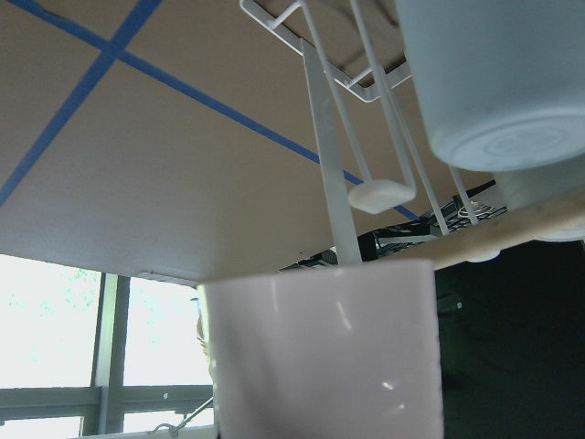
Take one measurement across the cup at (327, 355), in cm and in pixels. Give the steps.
Real size ≈ 5.8 cm
Edge pixels: (210, 363), (438, 348)
Size in pixels = √((438 − 210)² + (363 − 348)²) = 228 px
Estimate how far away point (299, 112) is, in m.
0.351
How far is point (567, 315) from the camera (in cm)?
48.8
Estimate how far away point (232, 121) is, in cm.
35.2
